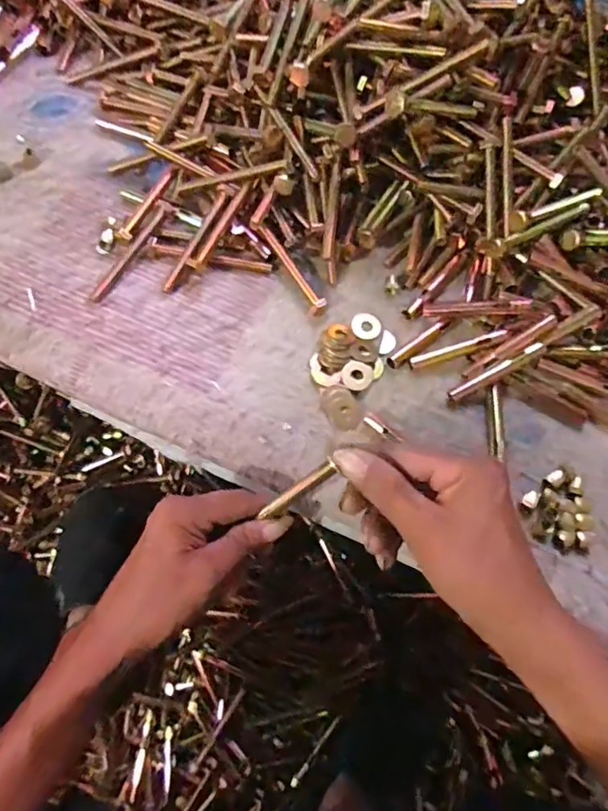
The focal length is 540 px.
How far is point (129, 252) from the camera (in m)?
0.45
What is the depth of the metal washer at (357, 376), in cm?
42.8
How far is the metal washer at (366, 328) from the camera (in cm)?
45.3
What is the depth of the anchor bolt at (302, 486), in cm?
34.4
